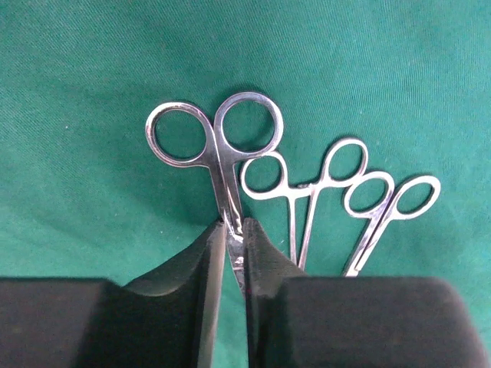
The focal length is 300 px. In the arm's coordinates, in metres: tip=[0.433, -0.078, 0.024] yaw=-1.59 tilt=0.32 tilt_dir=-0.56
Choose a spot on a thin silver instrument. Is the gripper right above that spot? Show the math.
Thin silver instrument: pixel (384, 211)
Where the gripper would land: (233, 225)
Offset right in the picture ≈ 0.080 m
Offset up in the picture ≈ 0.000 m
Picture right, in the arm's axes = (cos(yaw), sin(yaw)) = (cos(-1.59), sin(-1.59)) = (-0.019, -1.000)
Picture up, in the arm's axes = (-sin(yaw), cos(yaw)) = (1.000, -0.019)
Move = offset right · picture right + offset up · picture up = 0.080 · (-0.019, -1.000) + 0.000 · (1.000, -0.019) = (-0.002, -0.080) m
Target = tip + move = (0.433, -0.078) + (-0.002, -0.080) = (0.431, -0.158) m
Distance to move = √((-0.002)² + (-0.080)²) = 0.080 m
Lined up (within 0.02 m)? 0.080 ≥ 0.02, so no
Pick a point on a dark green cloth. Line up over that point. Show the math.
Dark green cloth: pixel (393, 74)
Where the gripper would land: (233, 225)
Offset right in the picture ≈ 0.064 m
Offset up in the picture ≈ 0.070 m
Picture right, in the arm's axes = (cos(yaw), sin(yaw)) = (cos(-1.59), sin(-1.59)) = (-0.019, -1.000)
Picture up, in the arm's axes = (-sin(yaw), cos(yaw)) = (1.000, -0.019)
Move = offset right · picture right + offset up · picture up = 0.064 · (-0.019, -1.000) + 0.070 · (1.000, -0.019) = (0.069, -0.065) m
Target = tip + move = (0.433, -0.078) + (0.069, -0.065) = (0.502, -0.143) m
Distance to move = √(0.069² + (-0.065)²) = 0.095 m
Lined up already (within 0.02 m)? 0.095 ≥ 0.02, so no
